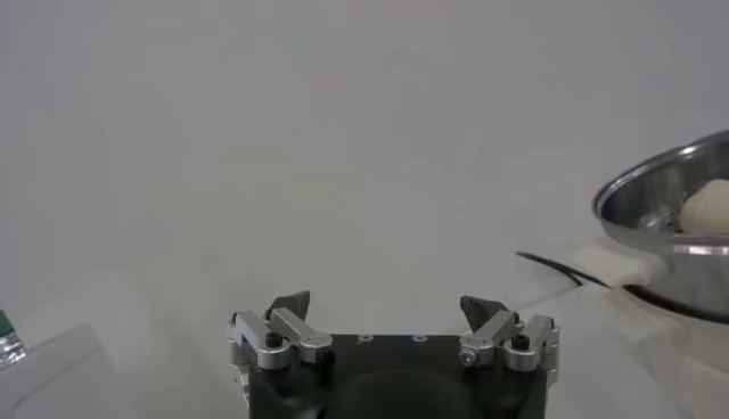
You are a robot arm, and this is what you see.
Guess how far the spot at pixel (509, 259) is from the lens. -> Approximately 67.5 cm
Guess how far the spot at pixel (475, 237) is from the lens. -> Approximately 66.7 cm
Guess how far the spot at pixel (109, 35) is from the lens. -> Approximately 60.3 cm
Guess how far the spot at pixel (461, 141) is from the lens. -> Approximately 63.5 cm
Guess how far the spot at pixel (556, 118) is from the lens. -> Approximately 62.5 cm
